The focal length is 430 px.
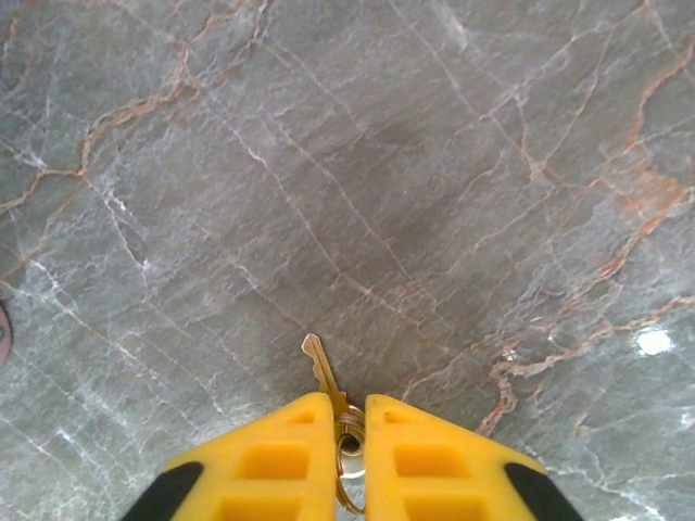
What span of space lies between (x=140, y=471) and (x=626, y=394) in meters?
0.11

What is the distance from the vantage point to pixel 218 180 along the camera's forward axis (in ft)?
0.28

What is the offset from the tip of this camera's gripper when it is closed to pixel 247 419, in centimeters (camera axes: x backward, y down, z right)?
(-0.3, 0.2, -2.4)

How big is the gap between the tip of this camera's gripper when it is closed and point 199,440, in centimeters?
3.7

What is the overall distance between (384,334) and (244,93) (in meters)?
0.06

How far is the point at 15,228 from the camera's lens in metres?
0.09

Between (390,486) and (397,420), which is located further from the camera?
(397,420)

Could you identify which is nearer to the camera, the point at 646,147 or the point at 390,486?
the point at 390,486

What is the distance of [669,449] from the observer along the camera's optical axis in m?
0.09

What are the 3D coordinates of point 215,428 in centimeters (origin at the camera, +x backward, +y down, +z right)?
(-9.7, 3.9, -3.1)

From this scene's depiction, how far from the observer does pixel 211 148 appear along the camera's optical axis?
8.6 centimetres

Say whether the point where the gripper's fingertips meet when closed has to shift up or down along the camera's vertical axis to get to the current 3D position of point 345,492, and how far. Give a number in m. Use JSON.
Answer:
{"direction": "down", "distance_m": 0.019}

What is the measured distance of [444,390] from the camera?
0.300ft

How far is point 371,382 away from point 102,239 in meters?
0.07

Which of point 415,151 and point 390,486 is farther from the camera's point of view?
point 415,151

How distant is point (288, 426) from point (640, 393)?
0.239 feet

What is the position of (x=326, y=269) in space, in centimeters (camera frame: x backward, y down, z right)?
(-8.9, 0.3, -0.5)

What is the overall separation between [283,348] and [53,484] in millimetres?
69

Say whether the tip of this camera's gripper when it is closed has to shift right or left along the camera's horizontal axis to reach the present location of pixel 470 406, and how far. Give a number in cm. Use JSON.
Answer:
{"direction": "right", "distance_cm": 2.5}

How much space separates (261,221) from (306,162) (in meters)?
0.01

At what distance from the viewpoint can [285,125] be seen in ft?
0.28

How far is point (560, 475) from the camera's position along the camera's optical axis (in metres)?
0.09

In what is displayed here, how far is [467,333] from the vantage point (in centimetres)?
8.9

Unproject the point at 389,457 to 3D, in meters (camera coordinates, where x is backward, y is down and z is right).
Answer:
(-0.066, 0.031, 0.006)

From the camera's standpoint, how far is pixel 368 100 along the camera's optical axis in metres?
0.08
